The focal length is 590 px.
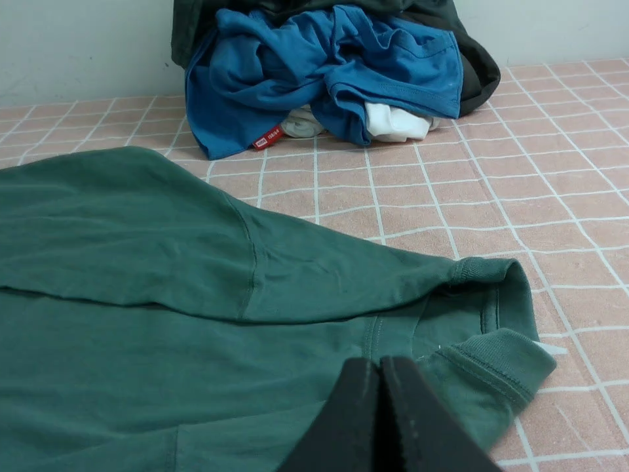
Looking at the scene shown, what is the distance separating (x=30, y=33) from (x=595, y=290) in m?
0.668

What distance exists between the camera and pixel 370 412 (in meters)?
0.091

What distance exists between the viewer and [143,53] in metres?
0.726

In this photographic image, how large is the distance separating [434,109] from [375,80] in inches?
2.44

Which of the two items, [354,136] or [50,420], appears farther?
[354,136]

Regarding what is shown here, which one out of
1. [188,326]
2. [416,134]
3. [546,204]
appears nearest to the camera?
[188,326]

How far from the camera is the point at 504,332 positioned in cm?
30.6

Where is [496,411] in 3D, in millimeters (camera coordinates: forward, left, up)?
(292, -91, -88)

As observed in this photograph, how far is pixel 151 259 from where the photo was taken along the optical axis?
17.18 inches

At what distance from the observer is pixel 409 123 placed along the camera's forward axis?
1.812 feet

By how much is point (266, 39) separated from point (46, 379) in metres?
0.333

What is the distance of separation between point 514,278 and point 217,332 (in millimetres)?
183

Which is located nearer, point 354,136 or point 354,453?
point 354,453

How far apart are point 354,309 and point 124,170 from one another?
0.263 metres

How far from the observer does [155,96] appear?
73.8 centimetres

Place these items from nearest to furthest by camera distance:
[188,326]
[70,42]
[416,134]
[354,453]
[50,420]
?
1. [354,453]
2. [50,420]
3. [188,326]
4. [416,134]
5. [70,42]

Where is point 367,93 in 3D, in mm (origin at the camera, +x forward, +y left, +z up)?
(542, -48, 130)

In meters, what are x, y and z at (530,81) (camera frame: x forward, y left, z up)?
(0.685, -0.253, 0.181)

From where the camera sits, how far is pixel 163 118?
67.5 cm

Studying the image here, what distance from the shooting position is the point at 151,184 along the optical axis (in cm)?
51.2

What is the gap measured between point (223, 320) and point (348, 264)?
94 mm

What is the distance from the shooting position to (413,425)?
8.6 cm

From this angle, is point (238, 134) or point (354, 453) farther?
point (238, 134)
